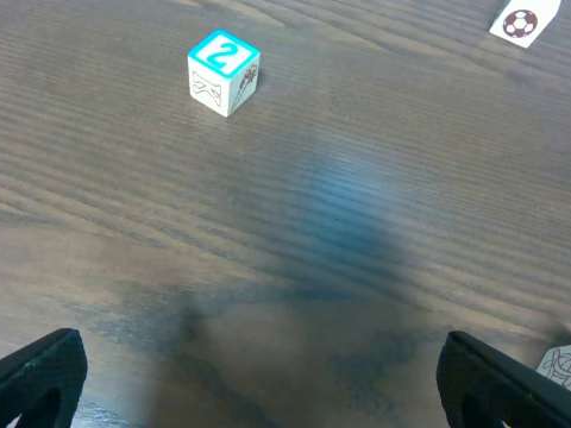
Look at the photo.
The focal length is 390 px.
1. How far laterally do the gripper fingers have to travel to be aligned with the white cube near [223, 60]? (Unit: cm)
left: 1.9
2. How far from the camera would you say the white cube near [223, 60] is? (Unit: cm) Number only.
20.6
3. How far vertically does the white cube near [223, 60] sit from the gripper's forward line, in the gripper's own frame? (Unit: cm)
up: 5.6
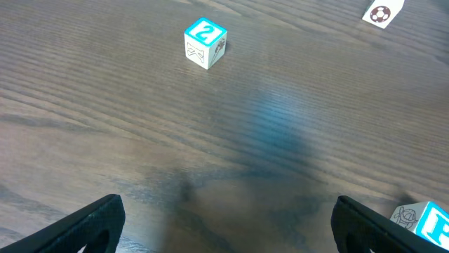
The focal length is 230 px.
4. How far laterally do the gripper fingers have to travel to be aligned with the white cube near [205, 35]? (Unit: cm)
left: 1.9
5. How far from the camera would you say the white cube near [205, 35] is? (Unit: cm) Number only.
20.6
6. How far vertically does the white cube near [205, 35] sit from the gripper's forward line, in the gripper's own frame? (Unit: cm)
up: 5.6
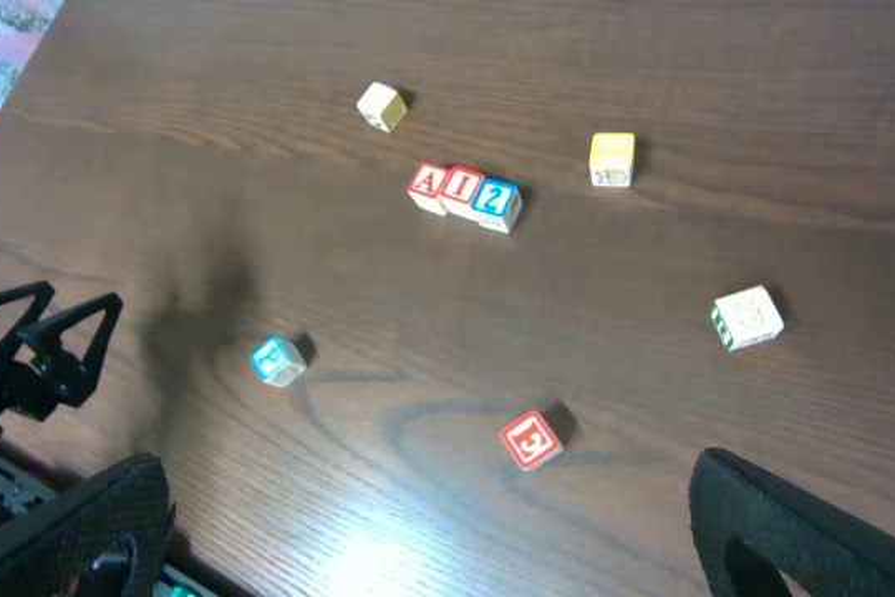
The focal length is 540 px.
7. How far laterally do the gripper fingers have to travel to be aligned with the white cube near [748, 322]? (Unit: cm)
right: 20.6
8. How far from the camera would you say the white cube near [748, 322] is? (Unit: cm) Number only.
33.9
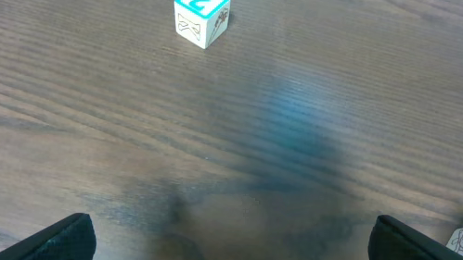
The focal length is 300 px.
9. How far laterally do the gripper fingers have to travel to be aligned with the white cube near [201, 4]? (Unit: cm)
left: 1.9
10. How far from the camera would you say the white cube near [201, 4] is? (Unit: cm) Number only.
20.6
